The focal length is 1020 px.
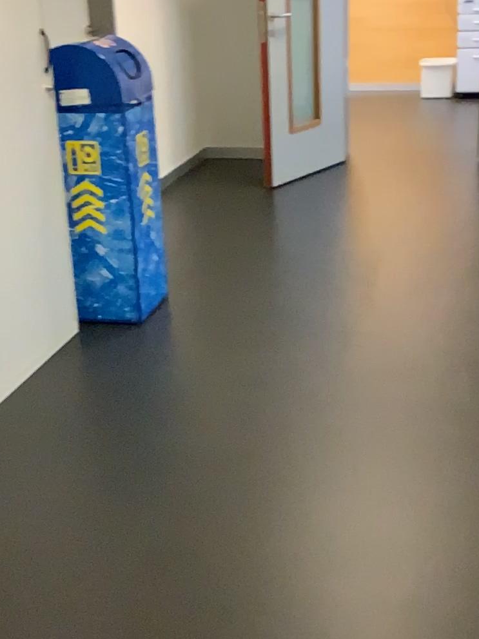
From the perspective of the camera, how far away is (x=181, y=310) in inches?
166

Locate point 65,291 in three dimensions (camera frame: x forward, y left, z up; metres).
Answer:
(3.95, 0.67, 0.11)

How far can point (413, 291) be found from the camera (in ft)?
14.1

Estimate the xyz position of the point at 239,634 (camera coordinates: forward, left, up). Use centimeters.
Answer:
(225, 0, -69)

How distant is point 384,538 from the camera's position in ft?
8.46

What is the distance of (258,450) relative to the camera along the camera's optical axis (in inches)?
120

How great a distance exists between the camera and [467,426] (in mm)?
3128

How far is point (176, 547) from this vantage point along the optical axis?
258cm

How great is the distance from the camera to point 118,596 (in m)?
2.41

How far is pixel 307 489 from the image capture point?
111 inches

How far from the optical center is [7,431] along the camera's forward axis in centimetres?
325

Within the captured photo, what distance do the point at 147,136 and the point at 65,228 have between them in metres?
0.49

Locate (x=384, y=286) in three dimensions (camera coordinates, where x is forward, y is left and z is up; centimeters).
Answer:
(438, -62, 14)
